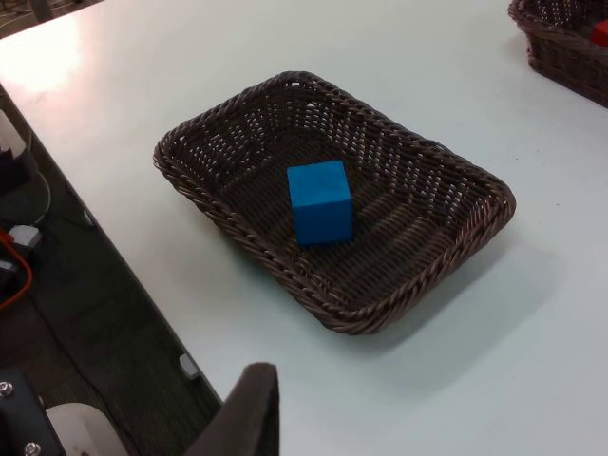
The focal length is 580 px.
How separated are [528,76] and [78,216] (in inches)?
52.65

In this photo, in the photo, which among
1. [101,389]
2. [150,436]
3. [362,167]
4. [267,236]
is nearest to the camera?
[267,236]

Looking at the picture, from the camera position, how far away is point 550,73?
0.656 meters

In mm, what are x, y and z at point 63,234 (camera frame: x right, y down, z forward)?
(-664, -28, 1617)

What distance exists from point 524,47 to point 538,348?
1.415 feet

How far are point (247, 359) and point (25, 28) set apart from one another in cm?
237.8

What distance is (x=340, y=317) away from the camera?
40.7 centimetres

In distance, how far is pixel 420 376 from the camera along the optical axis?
1.409ft

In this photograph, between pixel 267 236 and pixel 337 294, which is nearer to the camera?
pixel 337 294

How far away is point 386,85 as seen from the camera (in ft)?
2.243

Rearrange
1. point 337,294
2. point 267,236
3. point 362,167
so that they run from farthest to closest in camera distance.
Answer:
point 362,167 > point 267,236 > point 337,294

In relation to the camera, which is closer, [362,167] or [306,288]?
[306,288]

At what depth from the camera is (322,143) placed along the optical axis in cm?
59.8

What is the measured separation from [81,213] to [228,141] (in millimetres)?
1221

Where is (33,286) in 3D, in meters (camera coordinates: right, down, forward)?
(-0.692, 0.109, 1.503)

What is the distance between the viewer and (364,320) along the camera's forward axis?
0.401 m

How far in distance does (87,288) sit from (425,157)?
3.911 ft

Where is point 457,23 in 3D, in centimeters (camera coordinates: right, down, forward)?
(20.3, -29.0, 76.6)

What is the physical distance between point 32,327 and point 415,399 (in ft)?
4.091

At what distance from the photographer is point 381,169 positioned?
21.66 inches

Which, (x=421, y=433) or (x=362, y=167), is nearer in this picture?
(x=421, y=433)

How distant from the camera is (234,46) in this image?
771 mm

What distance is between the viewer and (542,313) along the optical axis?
0.459 m
